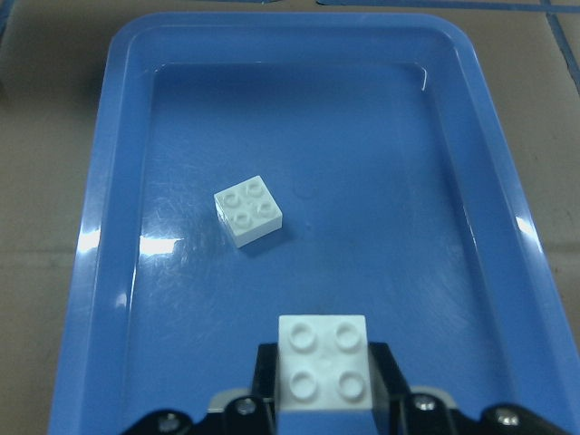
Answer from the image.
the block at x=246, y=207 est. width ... 33 millimeters
